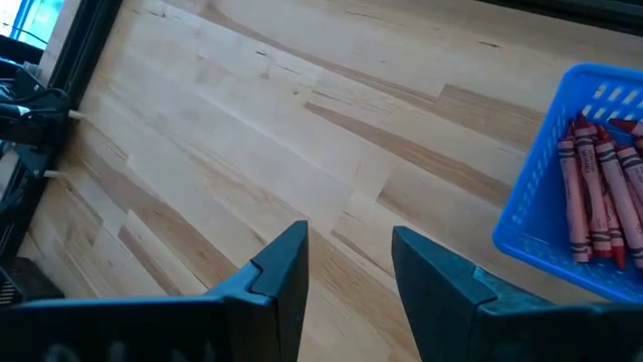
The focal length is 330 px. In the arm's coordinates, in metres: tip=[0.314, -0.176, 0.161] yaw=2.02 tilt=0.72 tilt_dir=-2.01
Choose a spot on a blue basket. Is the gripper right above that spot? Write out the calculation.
Blue basket: pixel (599, 88)
Spot straight below the gripper: (445, 237)
Gap right in the image ≈ 0.096 m
Gap up in the image ≈ 0.084 m
Image right, in the arm's axes = (cos(yaw), sin(yaw)) = (cos(2.02), sin(2.02)) = (-0.434, 0.901)
Image up, in the arm's axes = (-sin(yaw), cos(yaw)) = (-0.901, -0.434)
Move = gap right × image right + gap up × image up = 0.096 × (-0.434, 0.901) + 0.084 × (-0.901, -0.434) = (-0.117, 0.050) m
Target = tip + move = (0.314, -0.176) + (-0.117, 0.050) = (0.197, -0.126) m
Distance to move = √((-0.117)² + 0.050²) = 0.127 m
Lined up (within 0.02 m)? 0.127 ≥ 0.02, so no
